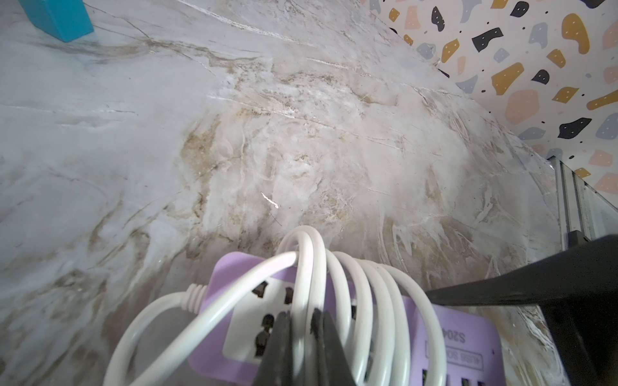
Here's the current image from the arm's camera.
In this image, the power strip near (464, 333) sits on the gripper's right.
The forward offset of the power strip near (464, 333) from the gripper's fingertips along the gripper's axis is 0.8 cm.
